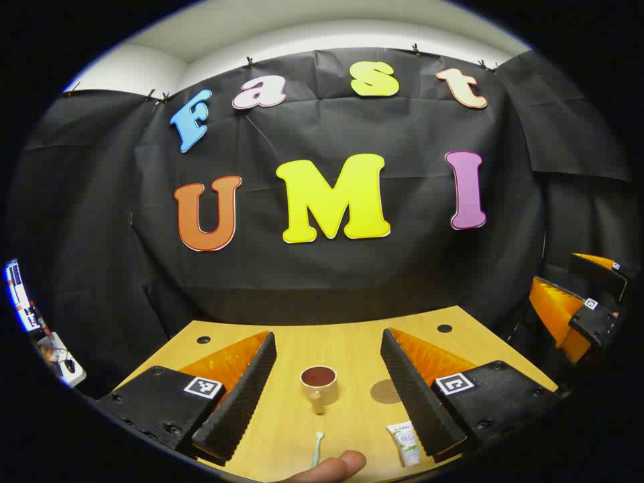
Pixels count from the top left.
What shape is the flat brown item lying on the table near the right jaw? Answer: It is round, like a disc.
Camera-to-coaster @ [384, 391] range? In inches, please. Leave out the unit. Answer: 13
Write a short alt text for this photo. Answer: A gripper's two black and orange jaws reach over a wooden table in front of a black curtain decorated with colourful letters.
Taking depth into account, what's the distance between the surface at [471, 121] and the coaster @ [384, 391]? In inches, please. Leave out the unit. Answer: 40
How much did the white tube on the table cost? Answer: Can't tell from the photo.
